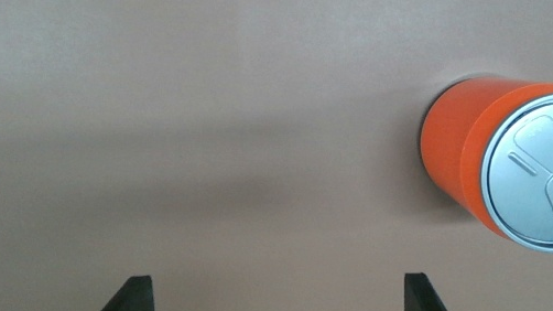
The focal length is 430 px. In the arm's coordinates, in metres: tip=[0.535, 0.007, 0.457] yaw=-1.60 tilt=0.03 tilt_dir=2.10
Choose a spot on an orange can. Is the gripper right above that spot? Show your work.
Orange can: at (541, 159)
Spot straight below the gripper: (305, 124)
Offset right in the image ≈ 0.247 m
Offset up in the image ≈ -0.014 m
Image right, in the arm's axes = (cos(yaw), sin(yaw)) = (cos(-1.60), sin(-1.60)) = (-0.029, -1.000)
Image up, in the arm's axes = (-sin(yaw), cos(yaw)) = (1.000, -0.029)
Move = offset right × image right + offset up × image up = 0.247 × (-0.029, -1.000) + (-0.014) × (1.000, -0.029) = (-0.021, -0.247) m
Target = tip + move = (0.535, 0.007) + (-0.021, -0.247) = (0.514, -0.240) m
Length of the move = √((-0.021)² + (-0.247)²) = 0.248 m
Lined up (within 0.02 m)? 0.248 ≥ 0.02, so no
